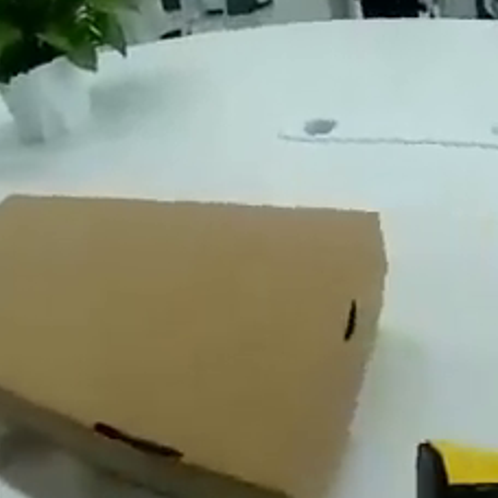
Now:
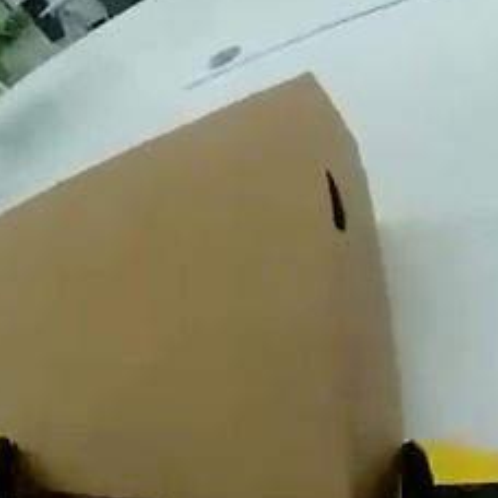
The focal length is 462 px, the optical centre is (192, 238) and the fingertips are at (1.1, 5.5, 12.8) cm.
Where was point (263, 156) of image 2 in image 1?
[317, 264]
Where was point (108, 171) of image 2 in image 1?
[182, 211]
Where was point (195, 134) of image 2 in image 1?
[267, 218]
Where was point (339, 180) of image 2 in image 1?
[360, 305]
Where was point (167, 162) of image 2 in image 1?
[233, 229]
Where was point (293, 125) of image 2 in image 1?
[345, 252]
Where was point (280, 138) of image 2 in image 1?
[330, 257]
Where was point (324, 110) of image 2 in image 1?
[372, 246]
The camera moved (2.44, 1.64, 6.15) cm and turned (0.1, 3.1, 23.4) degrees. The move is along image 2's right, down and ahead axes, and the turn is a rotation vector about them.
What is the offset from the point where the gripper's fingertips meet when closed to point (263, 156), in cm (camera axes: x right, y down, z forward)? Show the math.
In image 1: (317, 264)
Lens distortion: small
With the camera's turn undone = (317, 264) rotated by (-0.1, -3.1, -23.4) degrees = (291, 218)
Disparity in y = 218 - 156 = 62 px
Pixels from centre = 218 - 238 = -20 px
Depth = (focal length × move down - pixels from centre × move ahead) / disparity = (462 × 1.64 - (-20) × 6.15) / 62 = (757.68 - (-123)) / 62 = 880.68 / 62 = 14.2 cm
Right of the camera = (x - centre x) × depth / focal length = (263 - 192) × 14.2 / 462 = 2.2 cm
Down from the camera = (y - centre y) × depth / focal length = (156 - 238) × 14.2 / 462 = -2.5 cm
Offset = (right, down, depth) - fingertips = (2.2, -2.5, 14.2) - (1.1, 5.5, 12.8) = (1.1, -8.0, 1.4) cm
Between the fingers? no
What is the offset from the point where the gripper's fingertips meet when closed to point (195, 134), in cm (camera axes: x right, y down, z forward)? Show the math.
In image 1: (267, 218)
Lens distortion: small
With the camera's turn undone = (267, 218) rotated by (-0.1, -3.1, -23.4) degrees = (228, 196)
Disparity in y = 196 - 134 = 62 px
Pixels from centre = 196 - 238 = -42 px
Depth = (focal length × move down - pixels from centre × move ahead) / disparity = (462 × 1.64 - (-42) × 6.15) / 62 = (757.68 - (-258.3)) / 62 = 1015.98 / 62 = 16.4 cm
Right of the camera = (x - centre x) × depth / focal length = (195 - 192) × 16.4 / 462 = 0.1 cm
Down from the camera = (y - centre y) × depth / focal length = (134 - 238) × 16.4 / 462 = -3.7 cm
Offset = (right, down, depth) - fingertips = (0.1, -3.7, 16.4) - (1.1, 5.5, 12.8) = (-1.0, -9.2, 3.6) cm
Between the fingers? no
